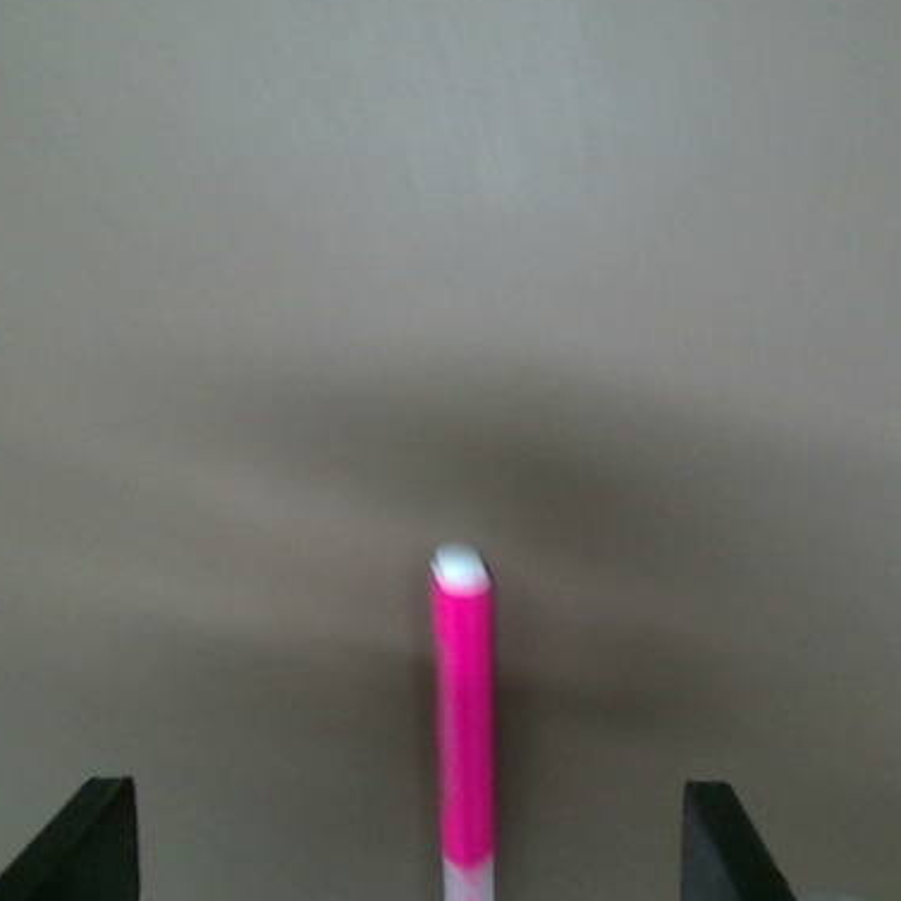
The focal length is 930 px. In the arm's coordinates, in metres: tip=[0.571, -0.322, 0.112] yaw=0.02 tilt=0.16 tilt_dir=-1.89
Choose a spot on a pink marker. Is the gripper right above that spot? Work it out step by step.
Pink marker: pixel (460, 584)
Where the gripper would land: (455, 578)
Error right in the image ~ 0.002 m
Error up in the image ~ -0.001 m
Image right, in the arm's axes = (cos(yaw), sin(yaw)) = (cos(0.02), sin(0.02)) = (1.000, 0.020)
Image up, in the arm's axes = (-sin(yaw), cos(yaw)) = (-0.020, 1.000)
Move = error right * image right + error up * image up = 0.002 * (1.000, 0.020) + (-0.001) * (-0.020, 1.000) = (0.002, -0.001) m
Goal = tip + move = (0.571, -0.322) + (0.002, -0.001) = (0.573, -0.323) m
Distance to move = sqrt(0.002**2 + (-0.001)**2) = 0.002 m
Lined up (within 0.02 m)? 0.002 < 0.02, so yes
